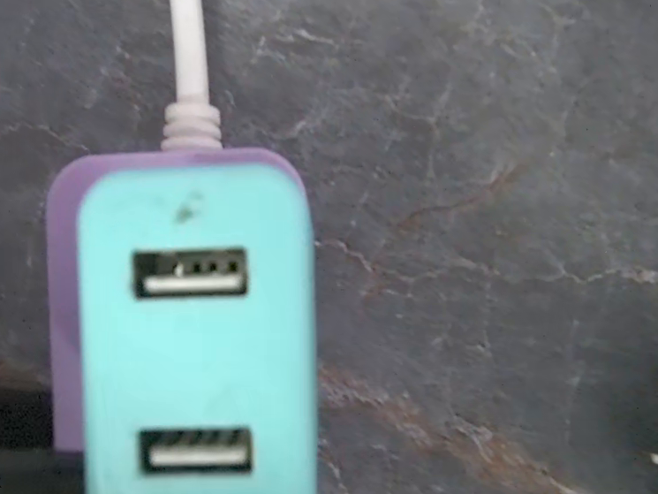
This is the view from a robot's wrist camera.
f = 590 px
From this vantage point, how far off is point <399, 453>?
About 137 millimetres

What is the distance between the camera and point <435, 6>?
About 144 millimetres

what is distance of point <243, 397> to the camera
About 62 millimetres

